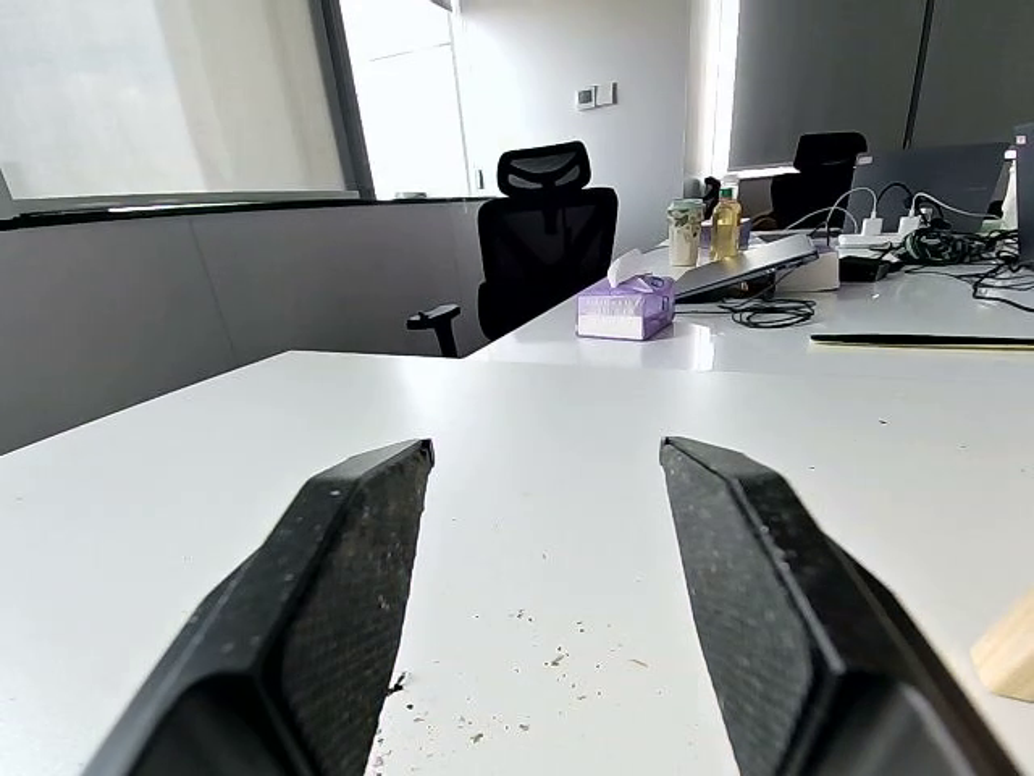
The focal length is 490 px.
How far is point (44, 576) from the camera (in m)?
0.27
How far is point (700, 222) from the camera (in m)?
1.14
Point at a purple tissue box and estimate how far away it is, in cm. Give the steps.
Pixel: (637, 307)
Opposite edges: (577, 307), (672, 307)
Size in pixels = 672 - 577 = 95 px
Physical size ≈ 12.7 cm
Depth = focal length * physical size / size in pixels = 490 * 12.7 / 95 = 65.5 cm
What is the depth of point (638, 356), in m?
0.56
